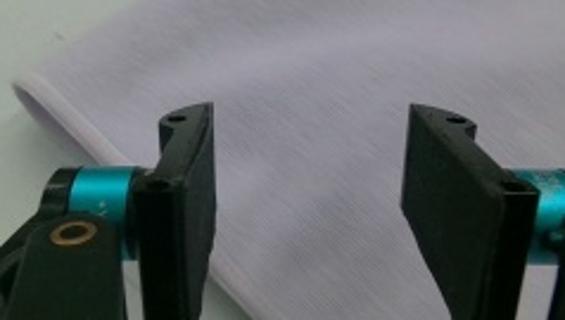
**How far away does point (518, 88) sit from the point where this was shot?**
Close to 20.3 cm.

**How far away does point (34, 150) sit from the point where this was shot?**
Close to 18.3 cm.

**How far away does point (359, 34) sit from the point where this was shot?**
Close to 21.8 cm.

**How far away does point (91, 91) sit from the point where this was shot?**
Close to 19.7 cm.

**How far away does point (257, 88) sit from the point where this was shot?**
Close to 20.0 cm.

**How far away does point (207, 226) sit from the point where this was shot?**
Close to 9.3 cm.

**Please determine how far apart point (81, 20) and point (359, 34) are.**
Approximately 12.1 cm.

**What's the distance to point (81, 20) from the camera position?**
It's roughly 21.7 cm from the lens.

